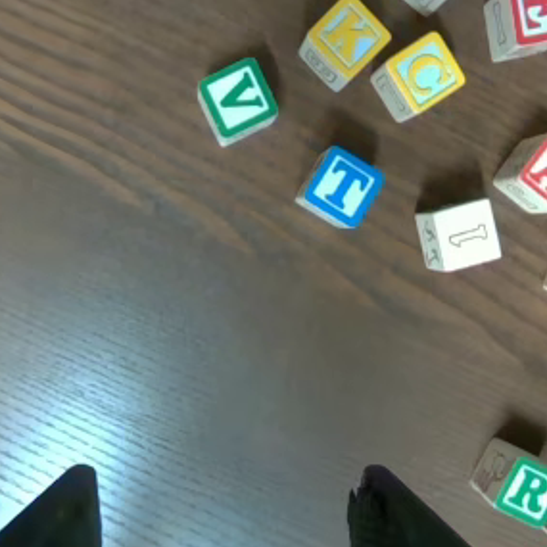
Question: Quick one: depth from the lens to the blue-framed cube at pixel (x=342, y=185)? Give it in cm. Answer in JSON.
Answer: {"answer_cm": 30.0}

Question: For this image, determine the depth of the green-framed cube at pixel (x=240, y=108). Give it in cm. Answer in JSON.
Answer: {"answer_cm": 29.6}

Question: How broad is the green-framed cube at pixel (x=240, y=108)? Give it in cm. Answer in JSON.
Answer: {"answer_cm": 3.3}

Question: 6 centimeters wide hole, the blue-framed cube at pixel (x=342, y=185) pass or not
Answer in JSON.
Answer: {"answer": true}

